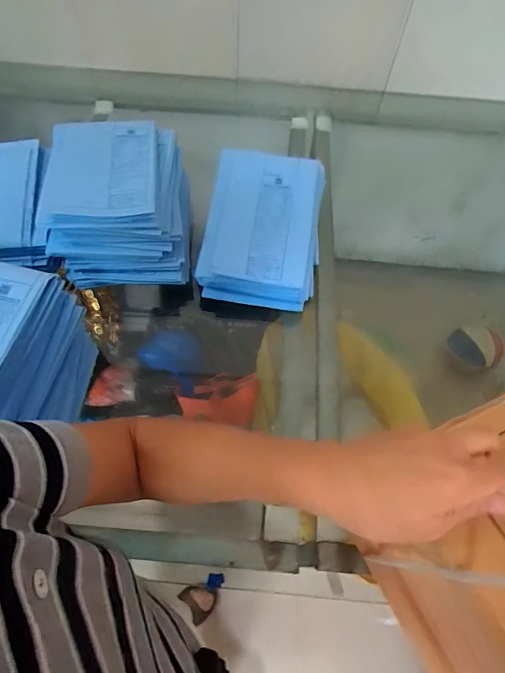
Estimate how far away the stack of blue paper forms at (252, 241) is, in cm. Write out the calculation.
Opposite edges: (272, 154), (250, 305)
True size ~ 30.8 cm
Apparent size = sqrt((272 - 250)**2 + (305 - 154)**2) = 153 px
Focal length ~ 380 px
Distance = focal length * true size / apparent size = 380 * 30.8 / 153 = 76.5 cm
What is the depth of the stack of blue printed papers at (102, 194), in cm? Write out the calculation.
Opposite edges: (112, 122), (112, 285)
True size ~ 33.3 cm
Apparent size = 285 - 122 = 163 px
Distance = focal length * true size / apparent size = 380 * 33.3 / 163 = 77.6 cm
